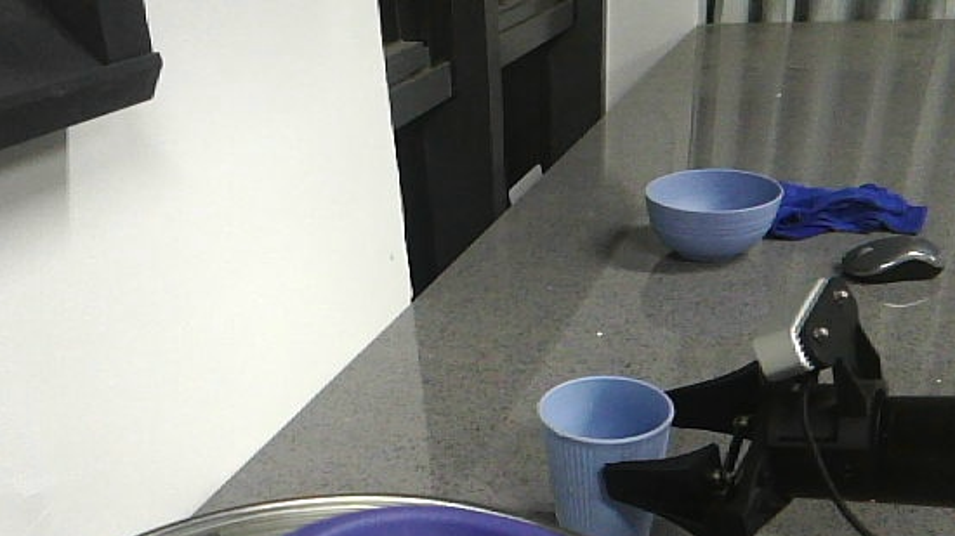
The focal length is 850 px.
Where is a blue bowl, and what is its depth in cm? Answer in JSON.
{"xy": [714, 233], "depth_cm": 88.1}
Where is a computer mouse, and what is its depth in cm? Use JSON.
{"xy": [888, 259], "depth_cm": 83.8}
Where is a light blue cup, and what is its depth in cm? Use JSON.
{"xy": [603, 420], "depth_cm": 53.8}
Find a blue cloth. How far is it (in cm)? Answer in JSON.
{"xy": [811, 212], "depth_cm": 96.6}
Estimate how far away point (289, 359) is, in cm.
72.2
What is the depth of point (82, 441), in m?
0.53
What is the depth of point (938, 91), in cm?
143.7
